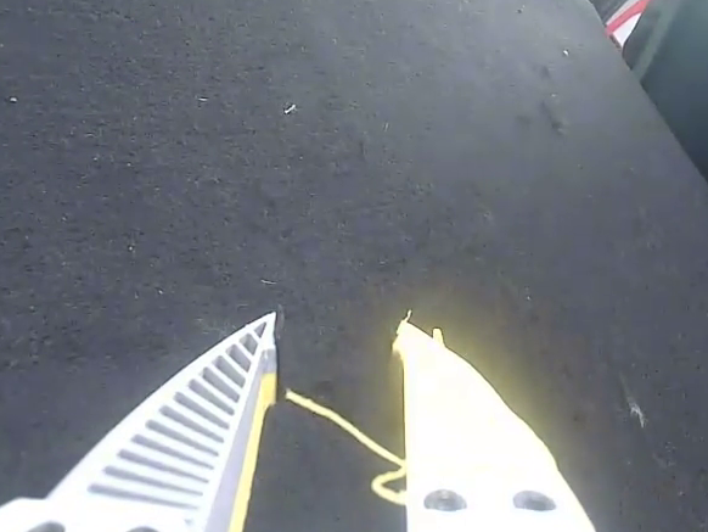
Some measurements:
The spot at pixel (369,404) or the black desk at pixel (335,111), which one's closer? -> spot at pixel (369,404)
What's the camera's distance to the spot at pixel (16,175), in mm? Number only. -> 193
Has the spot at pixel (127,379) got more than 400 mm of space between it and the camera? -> No
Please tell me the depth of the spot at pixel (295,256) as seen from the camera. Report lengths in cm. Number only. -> 22.5
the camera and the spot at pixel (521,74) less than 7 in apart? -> No
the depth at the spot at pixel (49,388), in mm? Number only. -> 167
